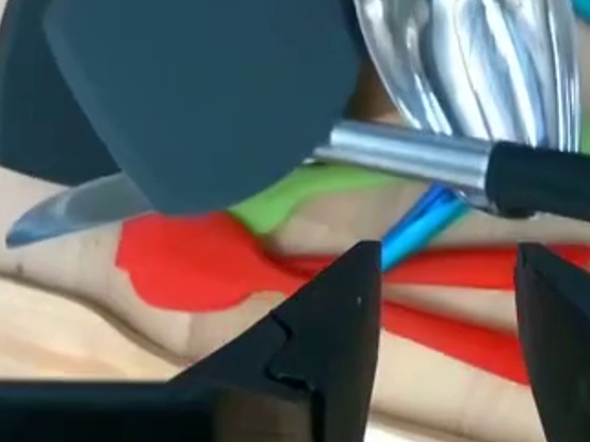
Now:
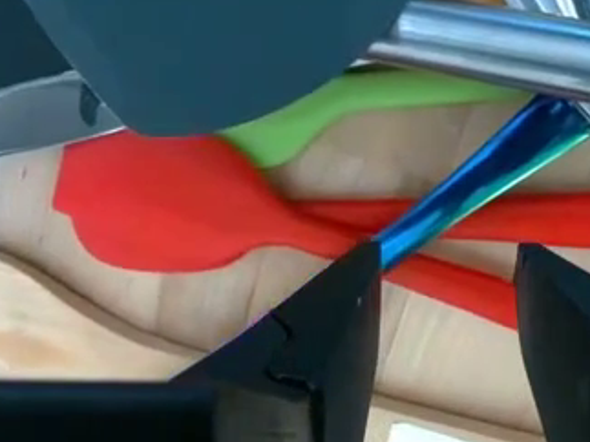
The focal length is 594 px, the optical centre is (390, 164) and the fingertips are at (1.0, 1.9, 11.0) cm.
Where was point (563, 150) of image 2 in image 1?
[462, 219]
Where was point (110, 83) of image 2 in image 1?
[148, 181]
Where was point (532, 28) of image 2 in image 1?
[413, 139]
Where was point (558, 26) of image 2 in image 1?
[428, 137]
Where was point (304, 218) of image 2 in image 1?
[288, 271]
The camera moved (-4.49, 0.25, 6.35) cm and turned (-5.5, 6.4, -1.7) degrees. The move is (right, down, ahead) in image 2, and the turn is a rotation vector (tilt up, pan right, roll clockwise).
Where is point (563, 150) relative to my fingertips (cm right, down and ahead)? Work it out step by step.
In image 1: (462, 219)
Lens distortion: small
With the camera's turn undone = (462, 219) rotated by (5.5, -6.4, 1.7) degrees = (394, 163)
Disparity in x = 394 − 563 = -169 px
Pixels from centre = 394 − 390 = 4 px
Depth = (focal length × move right − pixels from centre × move ahead) / disparity = (594 × (-4.49) − 4 × 6.35) / (-169) = (-2667.06 − 25.4) / (-169) = -2692.46 / (-169) = 15.9 cm
Right of the camera = (x − centre x) × depth / focal length = (563 − 390) × 15.9 / 594 = 4.6 cm
Down from the camera = (y − centre y) × depth / focal length = (150 − 164) × 15.9 / 594 = -0.4 cm
From the fingertips = (right, down, depth) − fingertips = (4.6, -0.4, 15.9) − (1.0, 1.9, 11.0) = (3.6, -2.3, 4.9) cm
Would closing now pinch that exact spot? no
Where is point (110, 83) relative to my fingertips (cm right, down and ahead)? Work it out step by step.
In image 1: (148, 181)
Lens distortion: small
With the camera's turn undone = (148, 181) rotated by (5.5, -6.4, 1.7) degrees = (66, 115)
Disparity in x = 66 − 110 = -44 px
Pixels from centre = 66 − 390 = -324 px
Depth = (focal length × move right − pixels from centre × move ahead) / disparity = (594 × (-4.49) − (-324) × 6.35) / (-44) = (-2667.06 − (-2057.4)) / (-44) = -609.66 / (-44) = 13.9 cm
Right of the camera = (x − centre x) × depth / focal length = (110 − 390) × 13.9 / 594 = -6.6 cm
Down from the camera = (y − centre y) × depth / focal length = (83 − 164) × 13.9 / 594 = -1.9 cm
From the fingertips = (right, down, depth) − fingertips = (-6.6, -1.9, 13.9) − (1.0, 1.9, 11.0) = (-7.6, -3.8, 2.9) cm
Would closing now pinch that exact spot? no
